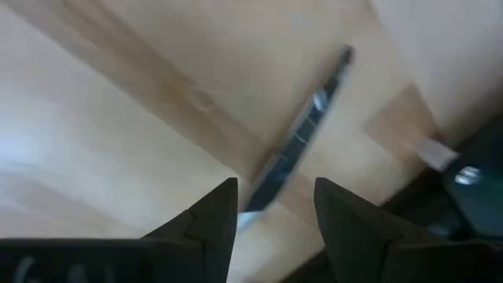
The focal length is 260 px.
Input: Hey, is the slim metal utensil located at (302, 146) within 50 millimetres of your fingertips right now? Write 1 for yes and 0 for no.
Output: 1
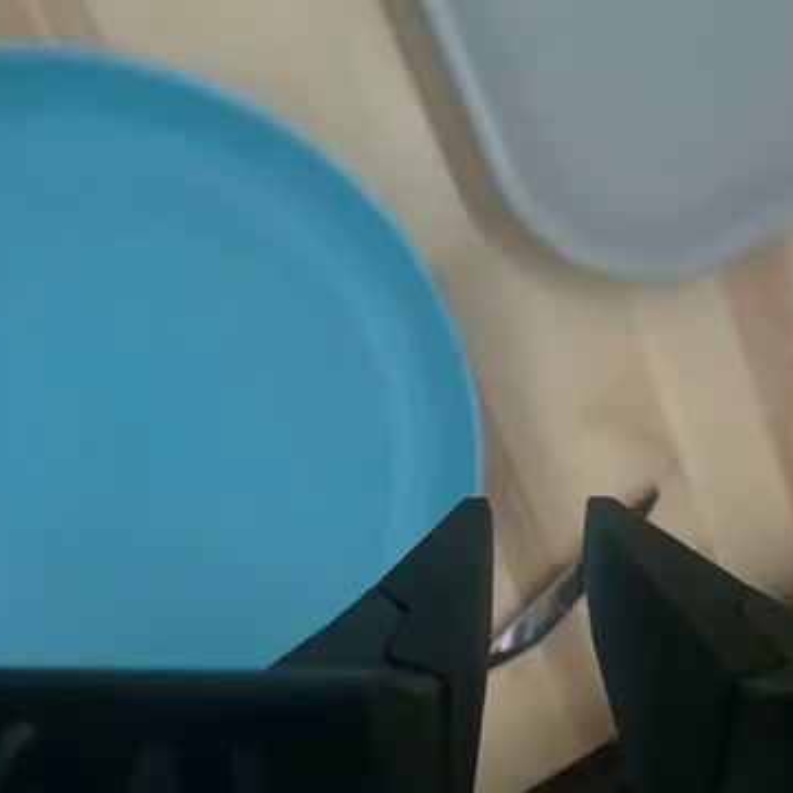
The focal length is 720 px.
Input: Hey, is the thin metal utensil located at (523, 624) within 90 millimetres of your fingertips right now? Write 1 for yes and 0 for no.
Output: 0
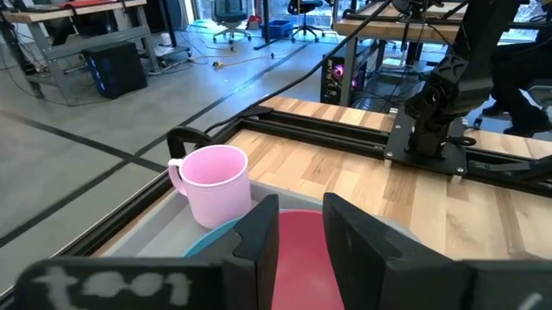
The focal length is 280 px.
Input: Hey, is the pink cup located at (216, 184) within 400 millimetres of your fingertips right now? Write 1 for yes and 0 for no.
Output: 1
